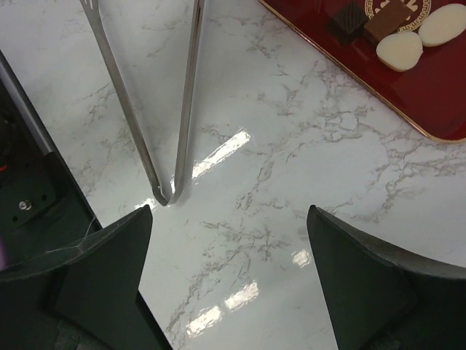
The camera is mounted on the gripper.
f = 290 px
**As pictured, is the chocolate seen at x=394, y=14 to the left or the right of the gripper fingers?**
right

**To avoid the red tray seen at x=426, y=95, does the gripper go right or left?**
left

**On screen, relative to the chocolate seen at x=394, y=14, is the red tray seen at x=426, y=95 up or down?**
down

